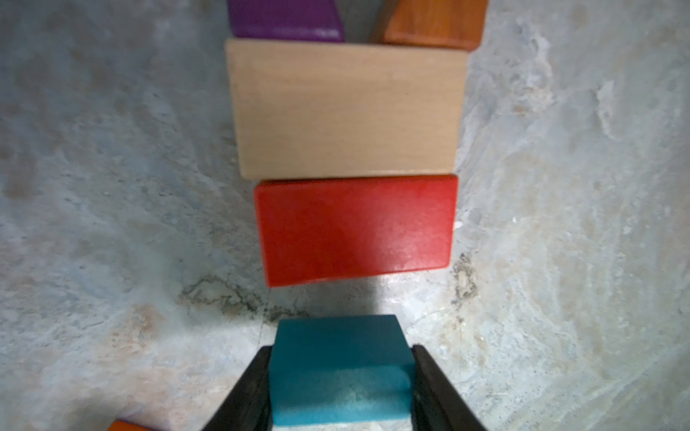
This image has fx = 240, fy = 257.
Q1. Looking from the camera, how much further away is the spot at (548,394) than the spot at (472,86)?
A1. 6.6 centimetres

Q2. Looking from the camera, how much further away is the spot at (202,157) than the spot at (293,155)?
A2. 2.2 centimetres

Q3. Looking from the camera, how much further away is the spot at (247,277) than the spot at (417,239)?
A3. 2.6 centimetres

Q4. How far do you reckon the spot at (293,155) is from the spot at (260,372)?
A4. 6.6 centimetres

Q5. how far away is the spot at (417,239) from the spot at (202,157)
A5. 7.7 centimetres

Q6. Estimate the camera's range to the spot at (260,372).
A6. 7.9 centimetres

Q7. I need the actual distance from the spot at (247,277) to the spot at (548,394), not the on-screen one.
A7. 20.1 centimetres

